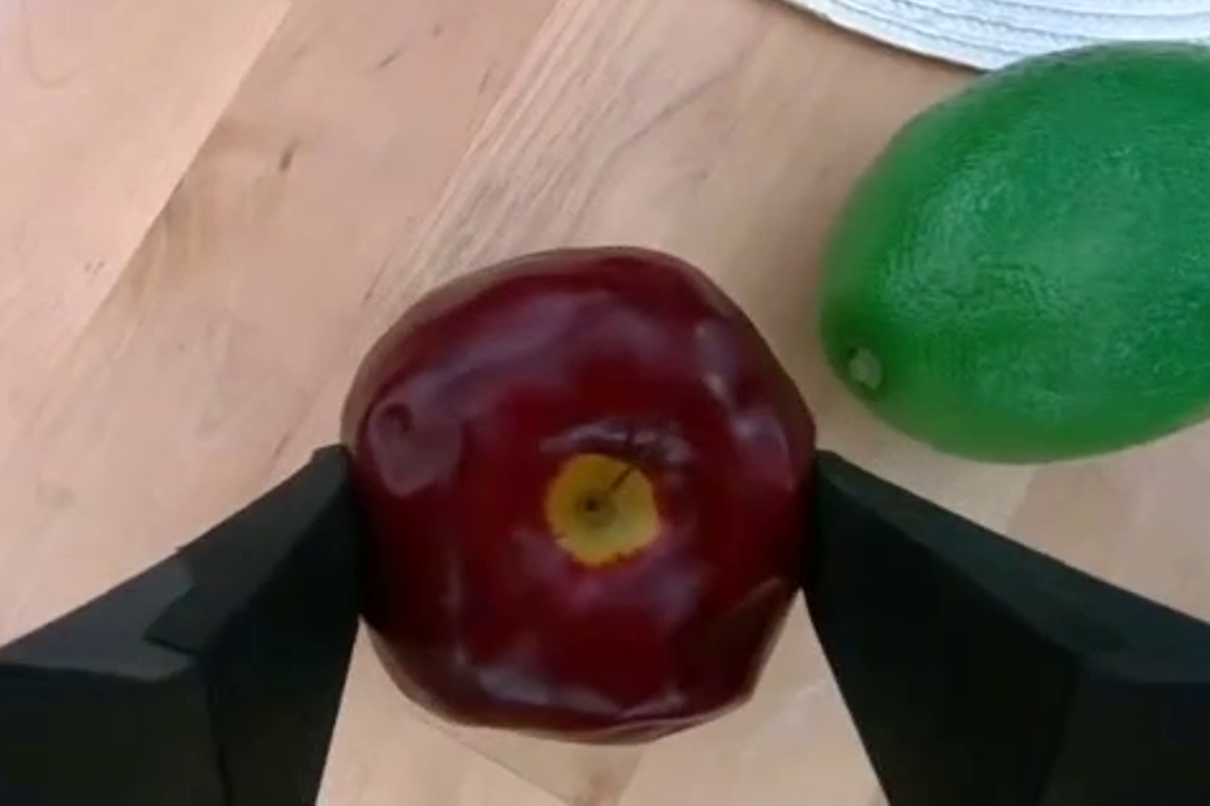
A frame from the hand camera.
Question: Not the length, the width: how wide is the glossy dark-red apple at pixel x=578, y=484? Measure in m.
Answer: Close to 0.051 m.

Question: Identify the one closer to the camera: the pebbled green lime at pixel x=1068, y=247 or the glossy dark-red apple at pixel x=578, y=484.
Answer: The glossy dark-red apple is closer.

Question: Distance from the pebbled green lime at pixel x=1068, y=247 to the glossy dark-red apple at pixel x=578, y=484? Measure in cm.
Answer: Somewhere around 8.3 cm.

